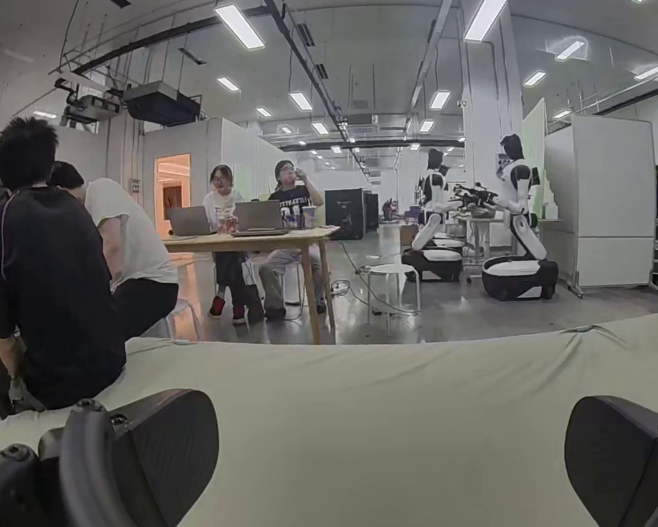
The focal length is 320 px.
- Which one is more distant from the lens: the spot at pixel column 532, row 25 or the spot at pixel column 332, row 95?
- the spot at pixel column 332, row 95
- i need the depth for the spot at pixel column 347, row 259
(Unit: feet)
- 17 feet
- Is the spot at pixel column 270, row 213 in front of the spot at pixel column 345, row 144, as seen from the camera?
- yep
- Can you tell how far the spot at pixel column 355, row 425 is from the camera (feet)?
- 2 feet
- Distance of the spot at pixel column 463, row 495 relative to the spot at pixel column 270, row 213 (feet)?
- 6 feet
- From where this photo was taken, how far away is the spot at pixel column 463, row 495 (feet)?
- 1 foot
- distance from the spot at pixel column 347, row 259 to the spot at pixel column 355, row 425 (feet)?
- 16 feet
